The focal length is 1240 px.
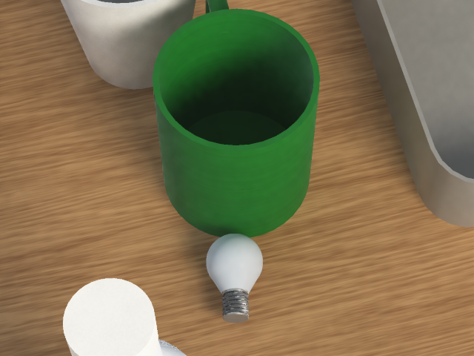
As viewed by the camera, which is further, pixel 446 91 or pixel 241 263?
pixel 446 91

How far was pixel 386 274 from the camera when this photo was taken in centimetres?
66.1

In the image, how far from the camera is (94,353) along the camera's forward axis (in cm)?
39.8

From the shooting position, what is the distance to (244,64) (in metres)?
0.660

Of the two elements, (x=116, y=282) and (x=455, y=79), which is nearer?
(x=116, y=282)

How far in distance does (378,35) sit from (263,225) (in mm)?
128

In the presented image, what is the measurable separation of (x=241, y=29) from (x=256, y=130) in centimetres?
8.3

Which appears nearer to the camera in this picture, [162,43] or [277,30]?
[277,30]

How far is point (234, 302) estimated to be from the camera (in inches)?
24.86

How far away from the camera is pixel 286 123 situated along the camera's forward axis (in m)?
0.692

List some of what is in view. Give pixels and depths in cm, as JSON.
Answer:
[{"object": "mug", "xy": [236, 104], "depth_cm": 69.8}]

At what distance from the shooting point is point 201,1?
0.744 metres

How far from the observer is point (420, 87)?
0.712 m

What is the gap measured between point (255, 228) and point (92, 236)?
0.292ft

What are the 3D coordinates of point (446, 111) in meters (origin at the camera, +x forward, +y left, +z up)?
(0.704, -0.120, 0.038)

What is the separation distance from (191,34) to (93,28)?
0.060 metres

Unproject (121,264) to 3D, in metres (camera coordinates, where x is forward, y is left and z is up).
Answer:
(0.664, 0.062, -0.046)

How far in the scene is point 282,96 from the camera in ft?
2.204
